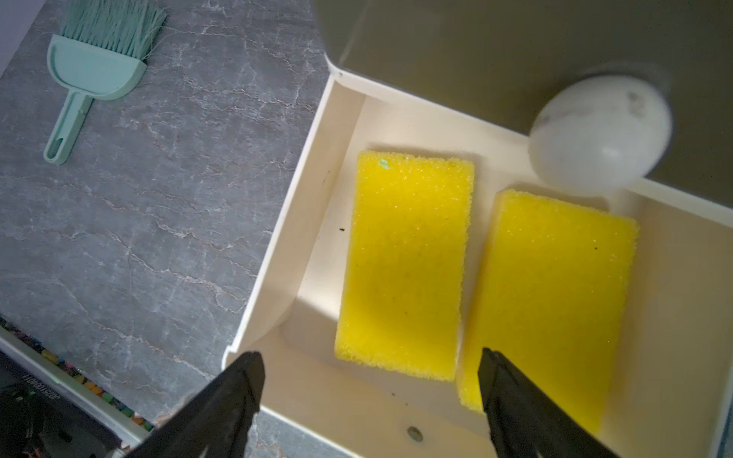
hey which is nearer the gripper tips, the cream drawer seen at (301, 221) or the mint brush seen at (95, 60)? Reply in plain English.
I'd say the cream drawer.
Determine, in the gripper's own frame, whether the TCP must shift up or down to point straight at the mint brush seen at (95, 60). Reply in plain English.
In the gripper frame, the vertical direction toward the mint brush seen at (95, 60) is up.
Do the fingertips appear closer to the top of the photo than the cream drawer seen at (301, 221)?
No.
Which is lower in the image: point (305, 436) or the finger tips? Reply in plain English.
In the image, point (305, 436) appears lower than the finger tips.
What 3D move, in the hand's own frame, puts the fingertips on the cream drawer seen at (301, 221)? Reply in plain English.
Move the gripper 37 mm to the left, 26 mm up and 64 mm forward.
